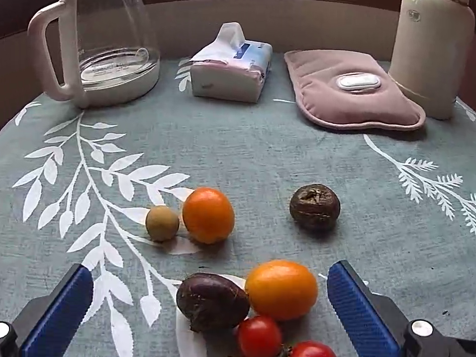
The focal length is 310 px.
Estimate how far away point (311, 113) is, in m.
0.34
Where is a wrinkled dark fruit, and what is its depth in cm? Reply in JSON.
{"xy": [315, 208], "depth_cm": 21.8}
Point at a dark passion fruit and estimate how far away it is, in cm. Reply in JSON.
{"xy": [211, 302], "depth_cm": 15.2}
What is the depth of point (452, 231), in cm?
20.6
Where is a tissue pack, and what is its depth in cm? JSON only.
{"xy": [232, 65], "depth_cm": 36.6}
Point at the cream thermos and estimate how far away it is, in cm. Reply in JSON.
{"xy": [434, 36], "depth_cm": 29.7}
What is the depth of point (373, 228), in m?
0.22
